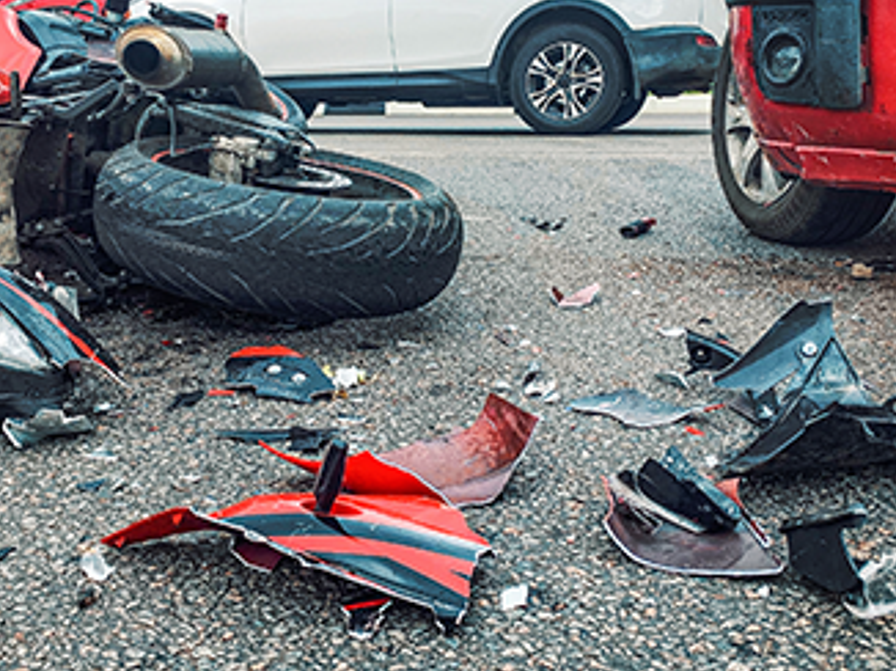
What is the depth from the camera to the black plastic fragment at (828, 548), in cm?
162.5
